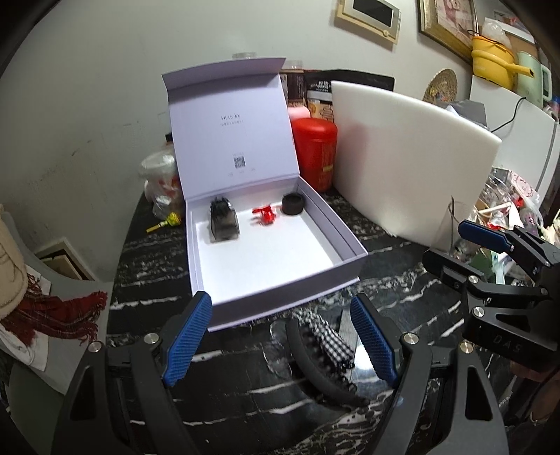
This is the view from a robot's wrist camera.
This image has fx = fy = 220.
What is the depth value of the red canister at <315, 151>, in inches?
Around 15.2 in.
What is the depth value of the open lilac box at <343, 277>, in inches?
Maybe 10.9 in.
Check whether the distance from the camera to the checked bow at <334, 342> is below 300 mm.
yes
